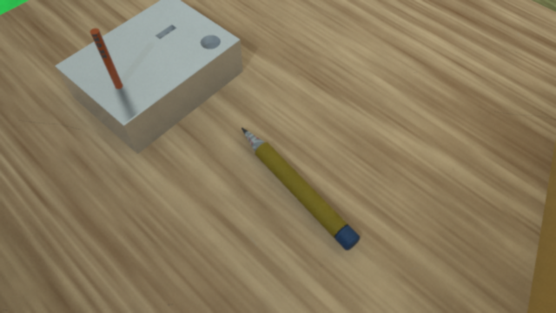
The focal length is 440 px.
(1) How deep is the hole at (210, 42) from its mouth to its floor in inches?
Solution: 0.3
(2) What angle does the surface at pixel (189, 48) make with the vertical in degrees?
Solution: 90
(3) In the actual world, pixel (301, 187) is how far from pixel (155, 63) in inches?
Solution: 4.7
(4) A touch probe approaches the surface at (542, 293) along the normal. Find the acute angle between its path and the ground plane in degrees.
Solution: 0
